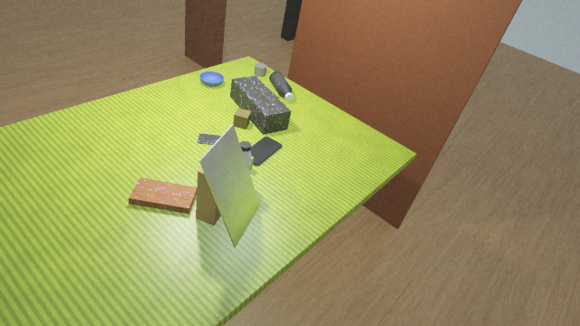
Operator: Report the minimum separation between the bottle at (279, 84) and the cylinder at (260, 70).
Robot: 2.2 in
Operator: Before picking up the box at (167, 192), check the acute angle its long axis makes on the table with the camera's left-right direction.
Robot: 4°
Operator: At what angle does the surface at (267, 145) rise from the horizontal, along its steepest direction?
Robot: 0°
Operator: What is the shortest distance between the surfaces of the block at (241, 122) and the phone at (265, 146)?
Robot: 2.8 in
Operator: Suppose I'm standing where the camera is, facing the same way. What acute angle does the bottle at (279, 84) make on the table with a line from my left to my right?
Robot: 68°
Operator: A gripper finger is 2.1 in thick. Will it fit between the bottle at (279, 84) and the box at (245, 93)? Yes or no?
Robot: yes
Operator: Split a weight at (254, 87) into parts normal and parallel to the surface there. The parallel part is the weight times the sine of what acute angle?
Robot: 0°
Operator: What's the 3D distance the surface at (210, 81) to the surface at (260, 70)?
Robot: 8.5 in
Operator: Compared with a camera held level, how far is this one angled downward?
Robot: 39°
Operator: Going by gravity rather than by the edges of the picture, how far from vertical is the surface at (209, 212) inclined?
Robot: 0°
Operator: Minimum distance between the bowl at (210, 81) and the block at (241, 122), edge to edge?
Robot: 7.8 in
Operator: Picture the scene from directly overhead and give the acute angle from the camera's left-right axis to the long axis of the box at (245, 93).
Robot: 58°
